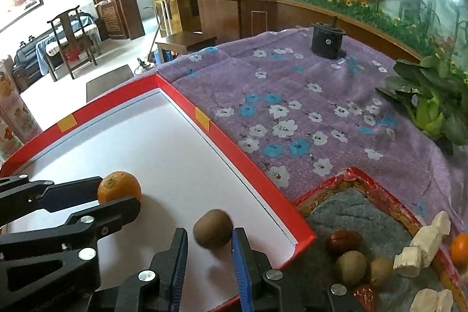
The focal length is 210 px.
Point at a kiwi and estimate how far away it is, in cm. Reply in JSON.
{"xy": [213, 229], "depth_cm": 12.1}
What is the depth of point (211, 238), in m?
0.121
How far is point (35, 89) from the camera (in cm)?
244.2
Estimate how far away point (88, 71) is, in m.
2.271
